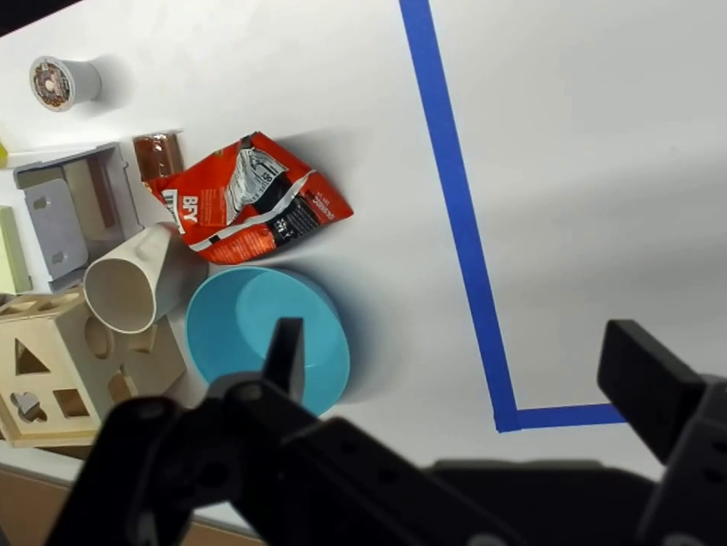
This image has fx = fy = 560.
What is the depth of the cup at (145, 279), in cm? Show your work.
True size ~ 7.6 cm
Opposite edges: (121, 244), (167, 312)
Size in the image = sqrt((167 - 121)**2 + (312 - 244)**2) = 82 px
Depth = focal length * true size / size in the image = 560 * 7.6 / 82 = 51.9 cm
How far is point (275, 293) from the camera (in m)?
0.590
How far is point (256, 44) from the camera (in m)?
0.500
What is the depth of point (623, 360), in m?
0.146
